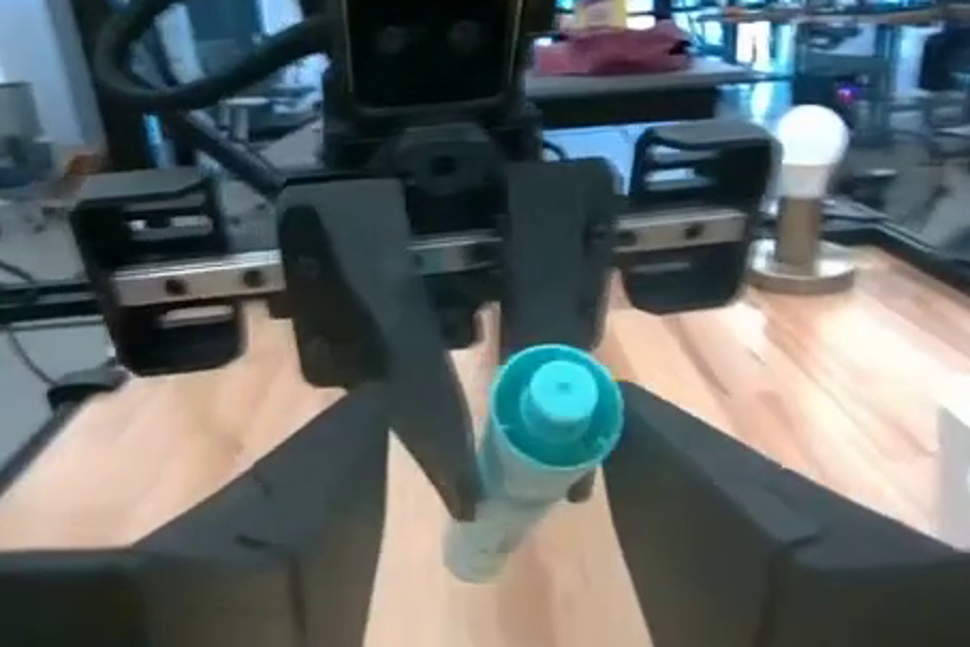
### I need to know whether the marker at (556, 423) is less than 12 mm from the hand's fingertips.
no

